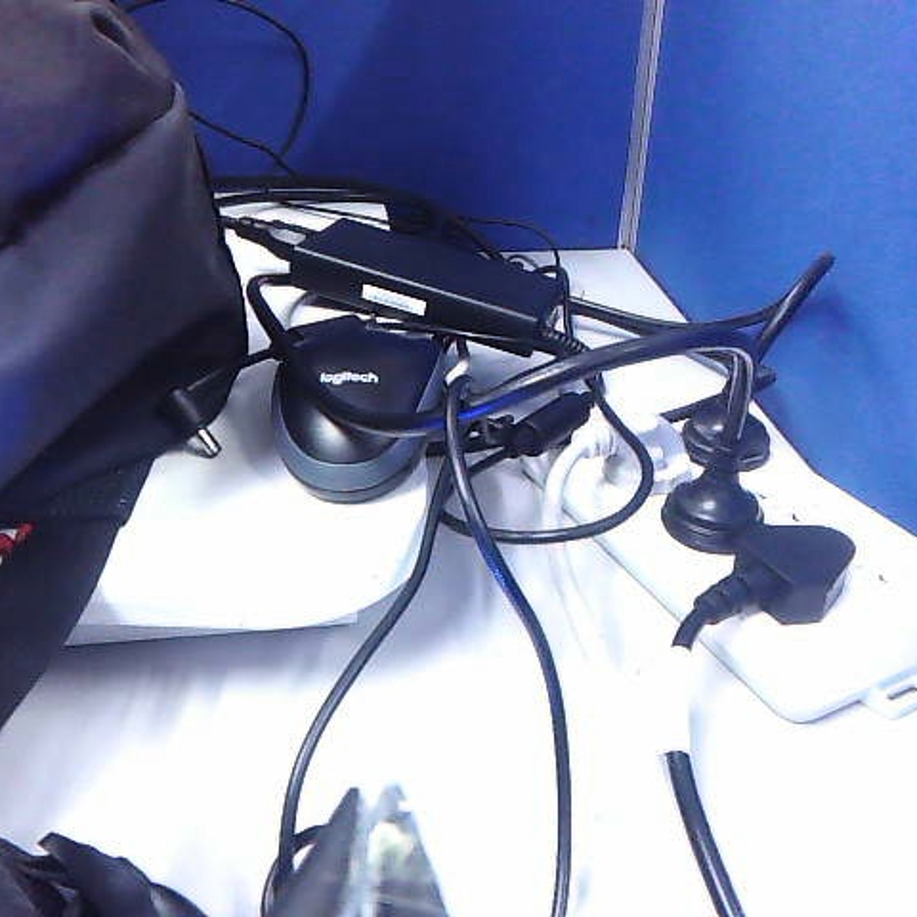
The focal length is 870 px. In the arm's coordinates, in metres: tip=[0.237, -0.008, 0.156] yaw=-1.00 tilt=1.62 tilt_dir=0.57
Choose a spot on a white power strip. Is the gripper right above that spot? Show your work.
White power strip: at (820, 667)
Spot straight below the gripper: below the image
Error right in the image ≈ 0.129 m
Error up in the image ≈ 0.163 m
Image right, in the arm's axes = (cos(yaw), sin(yaw)) = (cos(-1.00), sin(-1.00)) = (0.540, -0.841)
Image up, in the arm's axes = (-sin(yaw), cos(yaw)) = (0.841, 0.540)
Move = error right × image right + error up × image up = 0.129 × (0.540, -0.841) + 0.163 × (0.841, 0.540) = (0.207, -0.020) m
Target = tip + move = (0.237, -0.008) + (0.207, -0.020) = (0.444, -0.028) m
Distance to move = √(0.207² + (-0.020)²) = 0.208 m
Lined up (within 0.02 m)? 0.208 ≥ 0.02, so no
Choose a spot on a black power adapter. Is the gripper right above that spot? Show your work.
Black power adapter: at (432, 276)
Spot straight below the gripper: below the image
Error right in the image ≈ -0.009 m
Error up in the image ≈ 0.332 m
Image right, in the arm's axes = (cos(yaw), sin(yaw)) = (cos(-1.00), sin(-1.00)) = (0.540, -0.841)
Image up, in the arm's axes = (-sin(yaw), cos(yaw)) = (0.841, 0.540)
Move = error right × image right + error up × image up = -0.009 × (0.540, -0.841) + 0.332 × (0.841, 0.540) = (0.274, 0.187) m
Target = tip + move = (0.237, -0.008) + (0.274, 0.187) = (0.511, 0.179) m
Distance to move = √(0.274² + 0.187²) = 0.332 m
Lined up (within 0.02 m)? 0.332 ≥ 0.02, so no
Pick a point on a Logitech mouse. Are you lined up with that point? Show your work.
Logitech mouse: at (331, 447)
Spot straight below the gripper: below the image
Error right in the image ≈ -0.037 m
Error up in the image ≈ 0.190 m
Image right, in the arm's axes = (cos(yaw), sin(yaw)) = (cos(-1.00), sin(-1.00)) = (0.540, -0.841)
Image up, in the arm's axes = (-sin(yaw), cos(yaw)) = (0.841, 0.540)
Move = error right × image right + error up × image up = -0.037 × (0.540, -0.841) + 0.190 × (0.841, 0.540) = (0.140, 0.134) m
Target = tip + move = (0.237, -0.008) + (0.140, 0.134) = (0.377, 0.126) m
Distance to move = √(0.140² + 0.134²) = 0.194 m
Lined up (within 0.02 m)? 0.194 ≥ 0.02, so no
